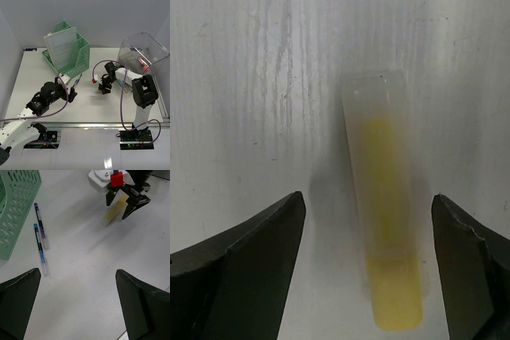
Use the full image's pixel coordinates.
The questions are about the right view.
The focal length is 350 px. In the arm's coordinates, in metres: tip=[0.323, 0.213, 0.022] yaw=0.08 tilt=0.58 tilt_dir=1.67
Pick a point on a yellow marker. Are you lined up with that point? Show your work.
Yellow marker: pixel (385, 211)
Going straight down, the gripper lands at: (367, 202)
Offset right in the picture ≈ 0.008 m
Offset up in the picture ≈ -0.002 m
Picture right, in the arm's axes = (cos(yaw), sin(yaw)) = (cos(0.08), sin(0.08)) = (0.997, 0.080)
Picture up, in the arm's axes = (-sin(yaw), cos(yaw)) = (-0.080, 0.997)
Move = offset right × picture right + offset up × picture up = 0.008 × (0.997, 0.080) + (-0.002) × (-0.080, 0.997) = (0.008, -0.001) m
Target = tip + move = (0.323, 0.213) + (0.008, -0.001) = (0.331, 0.212) m
Distance to move = √(0.008² + (-0.001)²) = 0.008 m
Lined up (within 0.02 m)? 0.008 < 0.02, so yes
